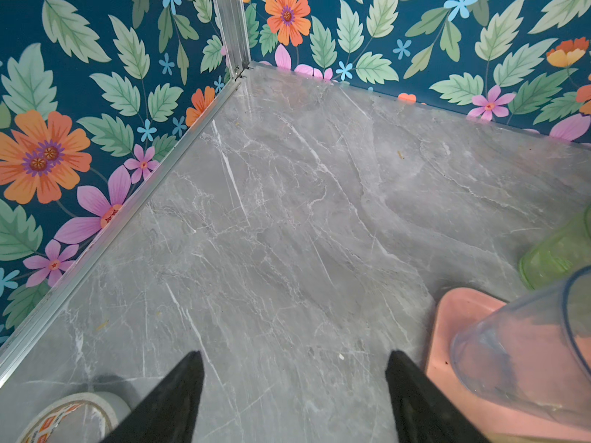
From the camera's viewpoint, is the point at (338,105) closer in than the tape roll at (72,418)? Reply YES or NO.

NO

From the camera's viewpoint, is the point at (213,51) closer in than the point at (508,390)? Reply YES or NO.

NO

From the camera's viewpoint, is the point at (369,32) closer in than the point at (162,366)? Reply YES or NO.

NO

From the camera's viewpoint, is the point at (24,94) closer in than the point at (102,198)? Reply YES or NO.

YES

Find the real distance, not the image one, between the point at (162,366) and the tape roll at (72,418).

Around 83 millimetres, point to point.

